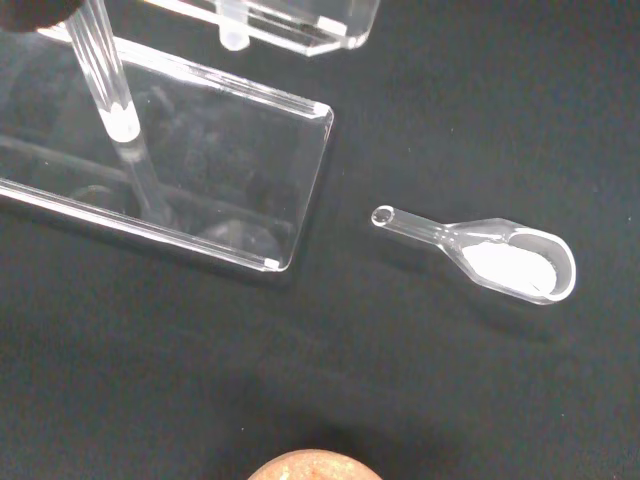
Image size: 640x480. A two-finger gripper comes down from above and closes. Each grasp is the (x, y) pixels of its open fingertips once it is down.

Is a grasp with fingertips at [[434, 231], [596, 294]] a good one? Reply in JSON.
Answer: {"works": false, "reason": "slips"}

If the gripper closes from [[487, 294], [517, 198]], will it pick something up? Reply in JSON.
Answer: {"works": true}

